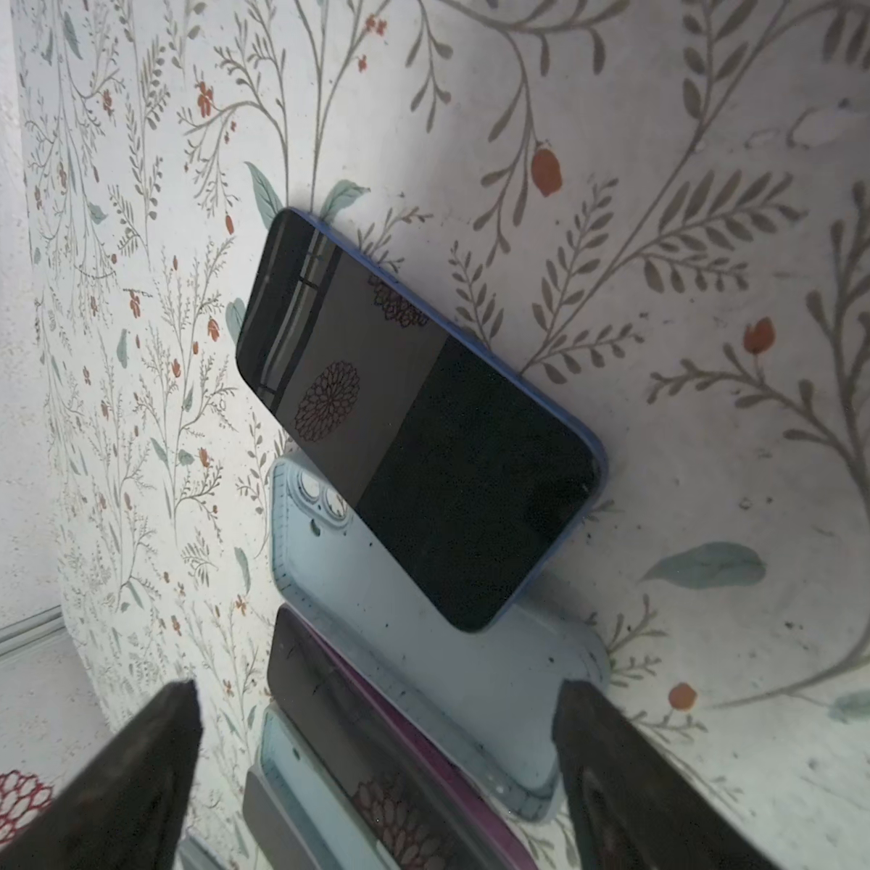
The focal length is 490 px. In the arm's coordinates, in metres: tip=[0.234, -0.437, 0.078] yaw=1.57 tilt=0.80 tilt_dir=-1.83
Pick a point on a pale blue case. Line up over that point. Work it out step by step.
Pale blue case: at (473, 686)
Where the gripper would land: (529, 576)
Offset right in the picture ≈ -0.023 m
Offset up in the picture ≈ -0.057 m
Picture right, in the arm's axes = (cos(yaw), sin(yaw)) = (cos(1.57), sin(1.57)) = (0.001, 1.000)
Picture up, in the arm's axes = (-sin(yaw), cos(yaw)) = (-1.000, 0.001)
Move = offset right × picture right + offset up × picture up = -0.023 × (0.001, 1.000) + (-0.057) × (-1.000, 0.001) = (0.057, -0.023) m
Target = tip + move = (0.234, -0.437) + (0.057, -0.023) = (0.291, -0.460) m
Length of the move = √(0.057² + (-0.023)²) = 0.061 m
Lined up already (within 0.02 m)? 0.061 ≥ 0.02, so no
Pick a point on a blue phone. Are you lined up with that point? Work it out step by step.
Blue phone: at (463, 466)
Where the gripper would land: (529, 576)
Offset right in the picture ≈ -0.025 m
Offset up in the picture ≈ 0.025 m
Picture right, in the arm's axes = (cos(yaw), sin(yaw)) = (cos(1.57), sin(1.57)) = (0.001, 1.000)
Picture up, in the arm's axes = (-sin(yaw), cos(yaw)) = (-1.000, 0.001)
Move = offset right × picture right + offset up × picture up = -0.025 × (0.001, 1.000) + 0.025 × (-1.000, 0.001) = (-0.025, -0.025) m
Target = tip + move = (0.234, -0.437) + (-0.025, -0.025) = (0.209, -0.462) m
Length of the move = √((-0.025)² + (-0.025)²) = 0.035 m
Lined up (within 0.02 m)? 0.035 ≥ 0.02, so no
